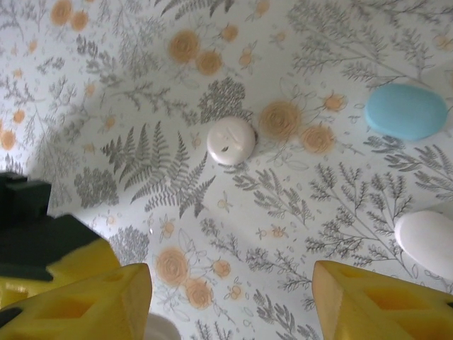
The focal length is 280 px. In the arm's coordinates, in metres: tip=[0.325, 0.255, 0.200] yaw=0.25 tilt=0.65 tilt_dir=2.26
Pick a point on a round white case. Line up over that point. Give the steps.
Round white case: pixel (232, 140)
Going straight down, the gripper lands at: (289, 230)
Gap right in the picture: about -0.049 m
Gap up in the picture: about 0.089 m
Picture right, in the arm's axes = (cos(yaw), sin(yaw)) = (cos(0.25), sin(0.25)) = (0.969, 0.247)
Picture up, in the arm's axes = (-sin(yaw), cos(yaw)) = (-0.247, 0.969)
Move = gap right * picture right + gap up * picture up = -0.049 * (0.969, 0.247) + 0.089 * (-0.247, 0.969) = (-0.069, 0.074) m
New position = tip + move = (0.325, 0.255) + (-0.069, 0.074) = (0.256, 0.329) m
Length of the move = sqrt((-0.069)^2 + 0.074^2) = 0.101 m
Already lined up (within 0.02 m)? 0.101 >= 0.02, so no
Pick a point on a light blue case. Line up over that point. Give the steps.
Light blue case: pixel (405, 111)
Going straight down, the gripper lands at: (289, 230)
Gap right in the picture: about 0.100 m
Gap up in the picture: about 0.098 m
Picture right, in the arm's axes = (cos(yaw), sin(yaw)) = (cos(0.25), sin(0.25)) = (0.969, 0.247)
Picture up, in the arm's axes = (-sin(yaw), cos(yaw)) = (-0.247, 0.969)
Move = gap right * picture right + gap up * picture up = 0.100 * (0.969, 0.247) + 0.098 * (-0.247, 0.969) = (0.073, 0.120) m
New position = tip + move = (0.325, 0.255) + (0.073, 0.120) = (0.398, 0.375) m
Length of the move = sqrt(0.073^2 + 0.120^2) = 0.140 m
Already lined up (within 0.02 m)? 0.140 >= 0.02, so no
